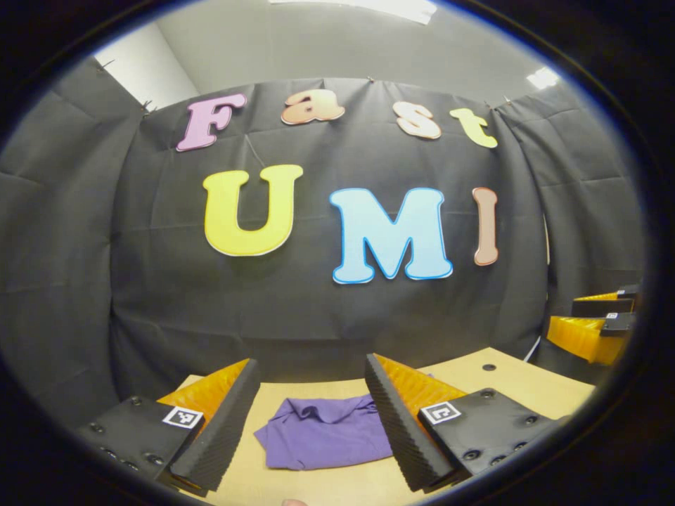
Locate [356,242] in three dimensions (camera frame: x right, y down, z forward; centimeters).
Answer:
(5.8, -3.5, 68.5)

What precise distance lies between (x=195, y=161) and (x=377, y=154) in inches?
29.09

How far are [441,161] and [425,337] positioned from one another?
73.7 centimetres

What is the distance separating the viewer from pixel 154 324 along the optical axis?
0.62 m

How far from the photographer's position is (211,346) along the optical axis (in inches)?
24.63

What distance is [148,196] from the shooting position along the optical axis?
2.262 feet

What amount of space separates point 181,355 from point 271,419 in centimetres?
47.0

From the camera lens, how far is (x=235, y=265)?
667 mm

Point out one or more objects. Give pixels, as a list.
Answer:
- purple garment (328, 436)
- wooden table (513, 383)

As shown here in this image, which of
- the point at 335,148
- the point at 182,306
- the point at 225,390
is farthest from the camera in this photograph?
the point at 335,148

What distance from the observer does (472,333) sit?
72.8 cm

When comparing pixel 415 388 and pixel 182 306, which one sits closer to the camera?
pixel 415 388

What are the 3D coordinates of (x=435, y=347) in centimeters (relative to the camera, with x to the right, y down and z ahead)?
(37.2, 38.6, 70.4)

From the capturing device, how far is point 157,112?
744 mm

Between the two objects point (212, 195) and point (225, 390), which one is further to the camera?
point (212, 195)

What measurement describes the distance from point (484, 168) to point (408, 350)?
882 mm

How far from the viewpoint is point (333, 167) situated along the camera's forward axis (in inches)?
29.17

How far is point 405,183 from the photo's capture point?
2.400ft
